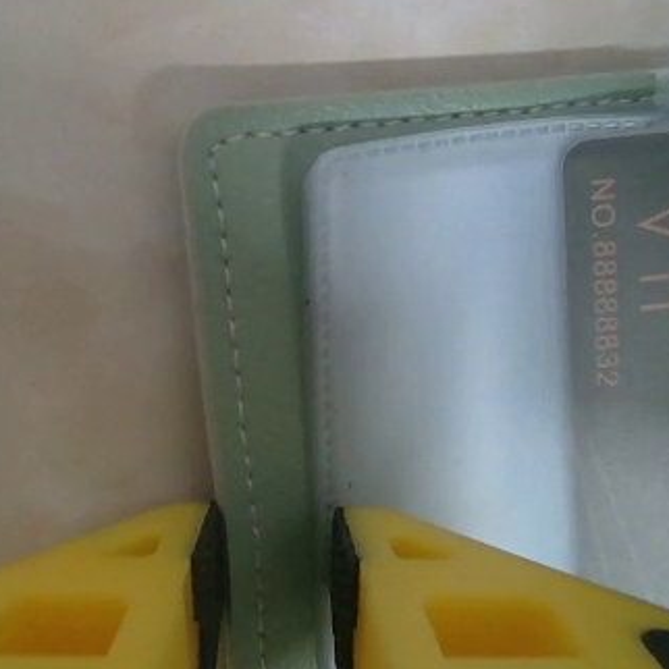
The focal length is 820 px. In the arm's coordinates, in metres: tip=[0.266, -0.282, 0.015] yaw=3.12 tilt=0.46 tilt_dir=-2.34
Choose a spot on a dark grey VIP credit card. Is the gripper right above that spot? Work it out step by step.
Dark grey VIP credit card: at (661, 364)
Spot straight below the gripper: (277, 544)
Offset right in the picture ~ 0.046 m
Offset up in the picture ~ 0.020 m
Picture right, in the arm's axes = (cos(yaw), sin(yaw)) = (cos(3.12), sin(3.12)) = (-1.000, 0.022)
Picture up, in the arm's axes = (-sin(yaw), cos(yaw)) = (-0.022, -1.000)
Move = offset right * picture right + offset up * picture up = 0.046 * (-1.000, 0.022) + 0.020 * (-0.022, -1.000) = (-0.046, -0.019) m
Target = tip + move = (0.266, -0.282) + (-0.046, -0.019) = (0.220, -0.301) m
Length of the move = sqrt((-0.046)**2 + (-0.019)**2) = 0.050 m
Lined up (within 0.02 m)? 0.050 >= 0.02, so no
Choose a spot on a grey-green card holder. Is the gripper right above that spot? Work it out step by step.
Grey-green card holder: at (244, 325)
Spot straight below the gripper: (277, 544)
Offset right in the picture ~ -0.005 m
Offset up in the picture ~ 0.026 m
Picture right, in the arm's axes = (cos(yaw), sin(yaw)) = (cos(3.12), sin(3.12)) = (-1.000, 0.022)
Picture up, in the arm's axes = (-sin(yaw), cos(yaw)) = (-0.022, -1.000)
Move = offset right * picture right + offset up * picture up = -0.005 * (-1.000, 0.022) + 0.026 * (-0.022, -1.000) = (0.004, -0.026) m
Target = tip + move = (0.266, -0.282) + (0.004, -0.026) = (0.270, -0.308) m
Length of the move = sqrt(0.004**2 + (-0.026)**2) = 0.026 m
Lined up (within 0.02 m)? 0.026 >= 0.02, so no
